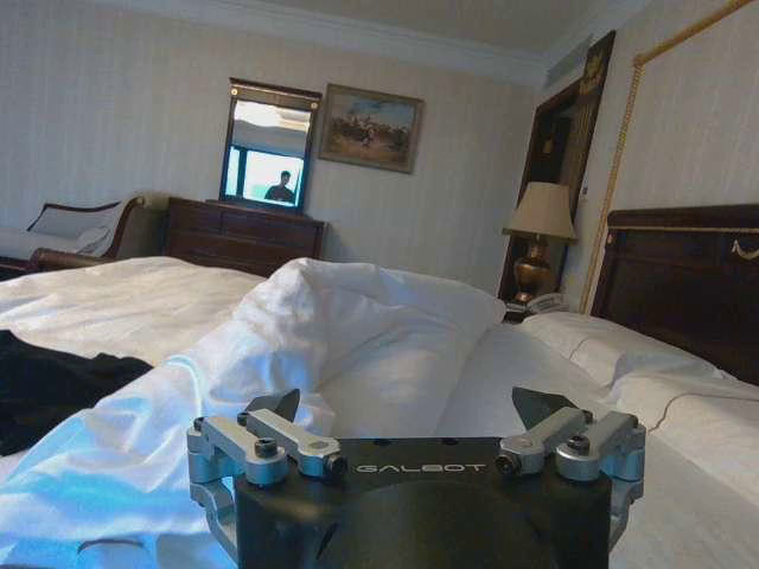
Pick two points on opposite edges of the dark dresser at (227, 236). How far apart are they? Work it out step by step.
Real size: about 113.8 cm
Edges: (168, 227), (319, 251)
Apparent size = sqrt((319 - 168)^2 + (251 - 227)^2) = 153 px
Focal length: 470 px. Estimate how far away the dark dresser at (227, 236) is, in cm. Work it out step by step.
Distance = focal length * real size / apparent size = 470 * 113.8 / 153 = 349.6 cm
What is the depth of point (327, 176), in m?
3.928
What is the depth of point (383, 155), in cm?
391.2
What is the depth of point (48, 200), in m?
3.899
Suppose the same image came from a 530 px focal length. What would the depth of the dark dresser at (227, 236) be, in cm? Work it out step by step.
Distance = focal length * real size / apparent size = 530 * 113.8 / 153 = 394.2 cm
